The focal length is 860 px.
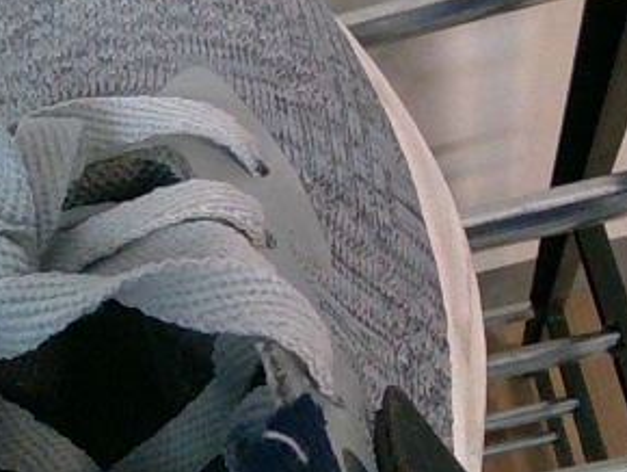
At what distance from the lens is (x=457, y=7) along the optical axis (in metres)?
0.220

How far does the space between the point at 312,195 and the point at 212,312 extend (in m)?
0.055

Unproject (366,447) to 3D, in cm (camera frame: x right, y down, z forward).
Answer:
(0.5, 2.0, 8.4)

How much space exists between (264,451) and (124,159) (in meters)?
0.048

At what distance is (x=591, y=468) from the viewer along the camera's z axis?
16.6 centimetres

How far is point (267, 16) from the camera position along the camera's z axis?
6.25 inches

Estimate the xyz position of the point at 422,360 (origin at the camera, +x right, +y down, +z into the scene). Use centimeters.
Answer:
(1.7, 1.9, 13.5)

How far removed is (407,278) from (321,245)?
1.8 centimetres

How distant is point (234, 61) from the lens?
0.490ft

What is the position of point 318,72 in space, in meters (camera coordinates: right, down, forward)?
(0.001, -0.029, 0.152)

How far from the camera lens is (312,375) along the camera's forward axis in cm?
8.3

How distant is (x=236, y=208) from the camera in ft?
0.330

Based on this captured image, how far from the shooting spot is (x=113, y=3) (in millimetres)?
160

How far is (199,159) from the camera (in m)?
0.112

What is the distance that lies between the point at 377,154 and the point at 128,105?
0.051 metres

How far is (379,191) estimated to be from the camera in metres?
0.144

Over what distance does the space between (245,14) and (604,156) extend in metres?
0.162
